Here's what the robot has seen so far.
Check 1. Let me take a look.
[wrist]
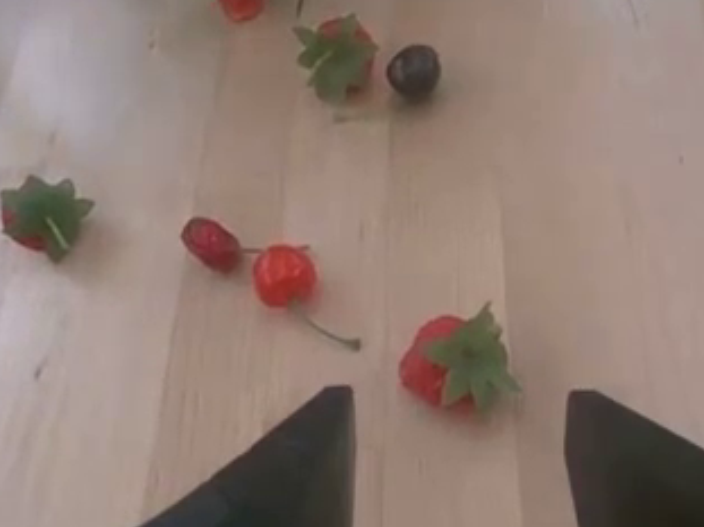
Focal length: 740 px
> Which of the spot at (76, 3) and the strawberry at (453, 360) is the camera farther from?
The spot at (76, 3)
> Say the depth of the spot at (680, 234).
26.5 centimetres
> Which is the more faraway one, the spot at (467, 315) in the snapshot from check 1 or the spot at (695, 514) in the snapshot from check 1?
The spot at (467, 315) in the snapshot from check 1
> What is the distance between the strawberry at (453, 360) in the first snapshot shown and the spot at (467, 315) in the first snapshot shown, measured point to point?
4.1 centimetres
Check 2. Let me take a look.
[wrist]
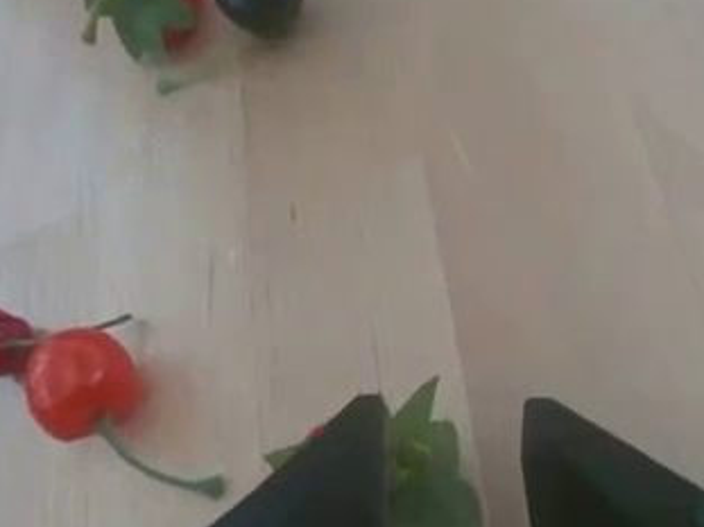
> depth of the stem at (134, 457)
16.9 centimetres
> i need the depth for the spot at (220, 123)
20.3 centimetres
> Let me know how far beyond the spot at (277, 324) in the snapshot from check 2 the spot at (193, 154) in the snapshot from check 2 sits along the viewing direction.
3.5 centimetres
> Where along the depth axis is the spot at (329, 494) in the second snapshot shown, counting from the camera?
7.0 centimetres
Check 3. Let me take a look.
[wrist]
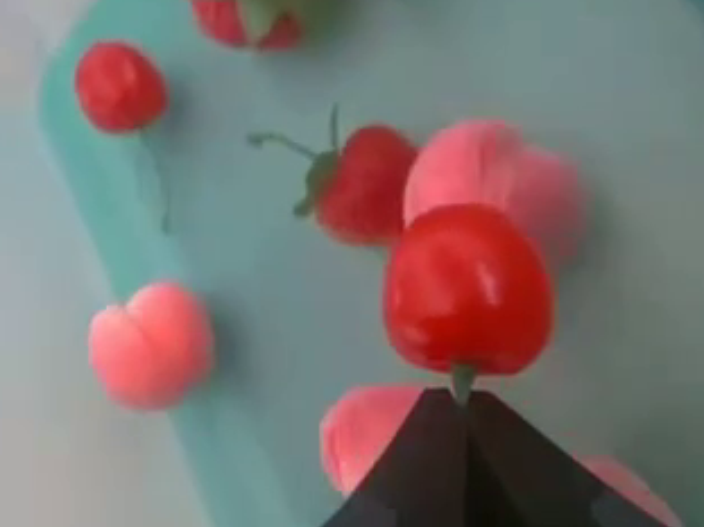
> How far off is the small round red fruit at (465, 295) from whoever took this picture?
9.4 centimetres
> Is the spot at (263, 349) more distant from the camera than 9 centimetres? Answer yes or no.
Yes
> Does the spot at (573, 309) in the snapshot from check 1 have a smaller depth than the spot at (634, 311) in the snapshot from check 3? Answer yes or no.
No
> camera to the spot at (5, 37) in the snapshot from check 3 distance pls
27.7 centimetres
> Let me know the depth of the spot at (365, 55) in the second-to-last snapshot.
19.1 centimetres
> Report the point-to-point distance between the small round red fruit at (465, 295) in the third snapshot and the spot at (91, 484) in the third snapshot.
17.4 centimetres
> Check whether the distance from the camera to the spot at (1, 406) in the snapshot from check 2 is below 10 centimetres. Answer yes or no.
No
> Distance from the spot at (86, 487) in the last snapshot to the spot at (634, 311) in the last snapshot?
17.4 centimetres
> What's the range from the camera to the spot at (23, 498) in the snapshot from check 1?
29.1 centimetres
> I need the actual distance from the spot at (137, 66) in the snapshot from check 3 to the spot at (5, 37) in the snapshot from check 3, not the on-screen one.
10.0 centimetres
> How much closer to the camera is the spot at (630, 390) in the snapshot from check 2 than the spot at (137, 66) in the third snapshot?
7.9 centimetres
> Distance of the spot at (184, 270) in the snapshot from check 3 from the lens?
21.0 centimetres
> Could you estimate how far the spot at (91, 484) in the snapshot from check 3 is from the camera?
22.5 centimetres
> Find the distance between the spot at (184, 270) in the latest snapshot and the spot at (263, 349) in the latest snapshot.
3.8 centimetres
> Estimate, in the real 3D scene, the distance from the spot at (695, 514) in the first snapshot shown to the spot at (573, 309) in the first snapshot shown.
20.2 centimetres
